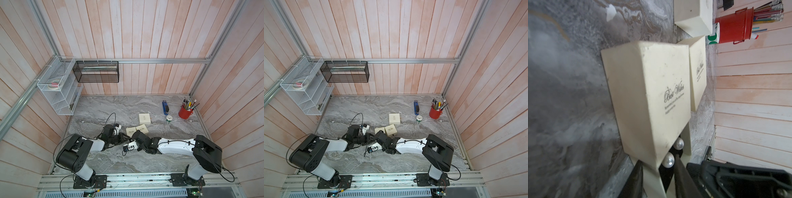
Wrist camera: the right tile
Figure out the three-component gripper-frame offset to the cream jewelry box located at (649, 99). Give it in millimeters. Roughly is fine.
6 to the left / 56 up / 2 back
